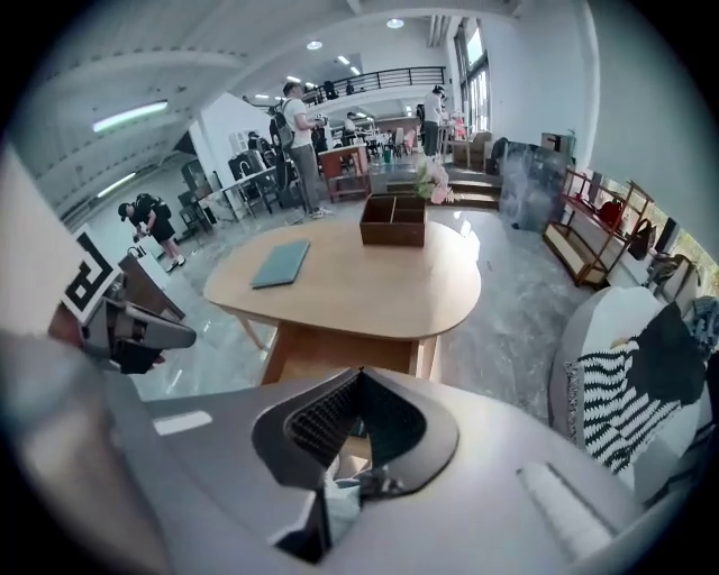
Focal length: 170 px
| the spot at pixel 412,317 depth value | 0.31 m |
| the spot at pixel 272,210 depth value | 2.96 m |
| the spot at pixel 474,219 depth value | 1.45 m |
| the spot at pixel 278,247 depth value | 0.59 m |
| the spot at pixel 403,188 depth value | 2.01 m |
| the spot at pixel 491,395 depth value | 0.48 m |
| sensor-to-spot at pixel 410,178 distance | 2.10 m |
